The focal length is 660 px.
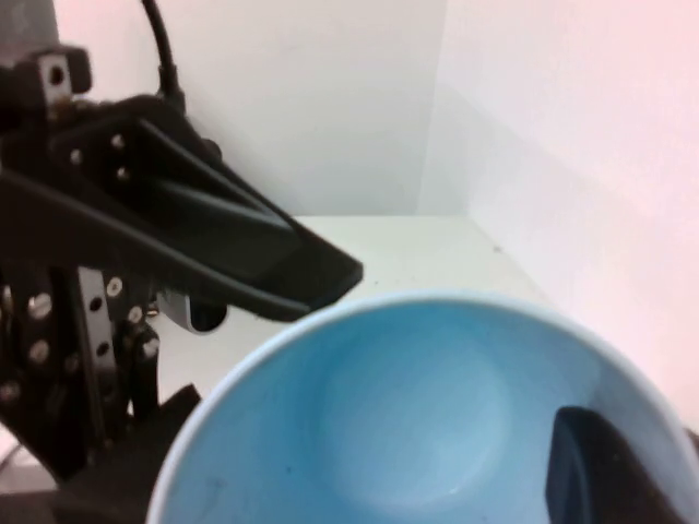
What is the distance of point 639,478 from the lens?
0.088 metres

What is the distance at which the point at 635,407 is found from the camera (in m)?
0.104

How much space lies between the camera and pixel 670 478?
0.095 meters

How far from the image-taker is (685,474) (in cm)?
9.3

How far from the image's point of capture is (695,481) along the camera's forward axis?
9.2 cm

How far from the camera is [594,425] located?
103 mm

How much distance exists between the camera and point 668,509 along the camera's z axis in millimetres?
83

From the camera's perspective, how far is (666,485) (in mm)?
94
